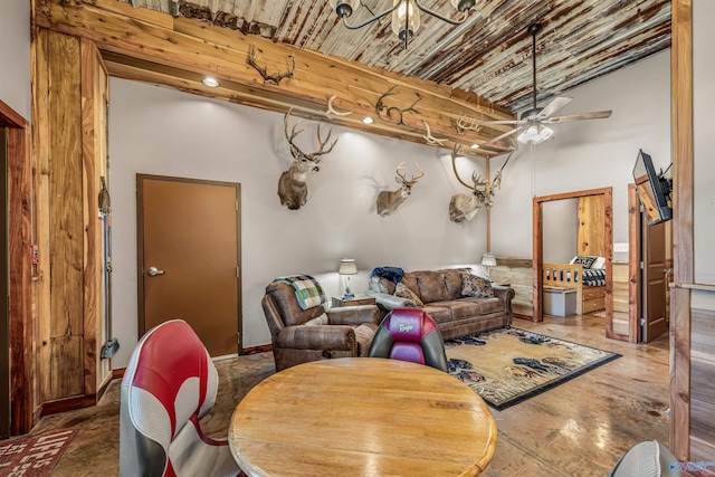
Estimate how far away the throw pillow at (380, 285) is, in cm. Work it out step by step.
Edges: (369, 283), (395, 287)
Physical size ≈ 37.7 cm
Apparent size = √((395 − 369)² + (287 − 283)²) = 26 px
Focal length ≈ 320 px
Distance from the camera = focal length × physical size ÷ apparent size = 320 × 37.7 ÷ 26 = 464.0 cm
